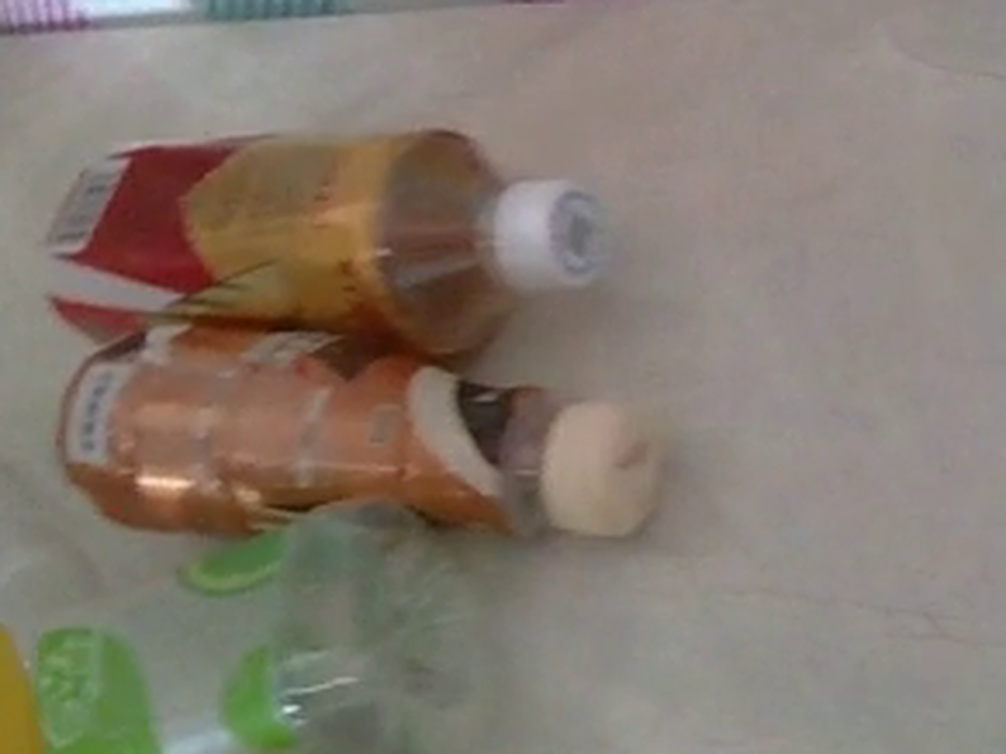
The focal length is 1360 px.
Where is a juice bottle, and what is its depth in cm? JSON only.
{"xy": [399, 240], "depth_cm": 37.0}
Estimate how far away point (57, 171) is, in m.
0.584
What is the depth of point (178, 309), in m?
0.396
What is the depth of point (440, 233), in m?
0.381
